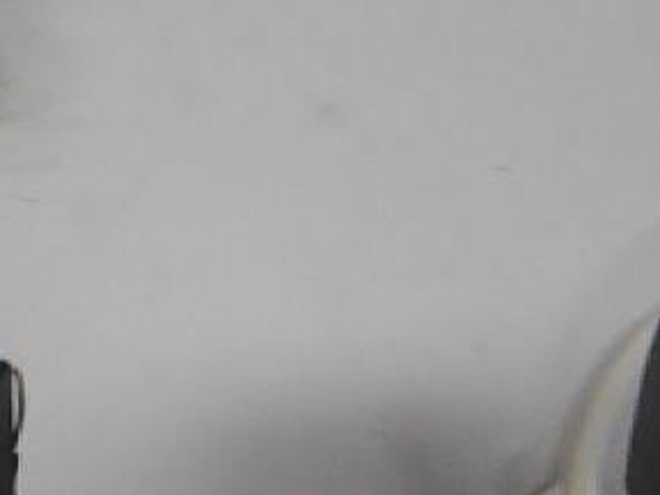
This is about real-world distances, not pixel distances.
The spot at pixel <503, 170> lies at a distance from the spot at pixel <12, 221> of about 12.4 centimetres.
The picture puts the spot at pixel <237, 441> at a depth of 27.3 centimetres.
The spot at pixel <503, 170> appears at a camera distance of 28.8 centimetres.
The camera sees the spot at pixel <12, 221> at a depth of 28.1 centimetres.
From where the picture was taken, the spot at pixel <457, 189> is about 28.6 centimetres away.
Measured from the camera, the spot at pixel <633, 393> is 27.3 centimetres away.
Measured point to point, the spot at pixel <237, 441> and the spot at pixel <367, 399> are 3.3 centimetres apart.
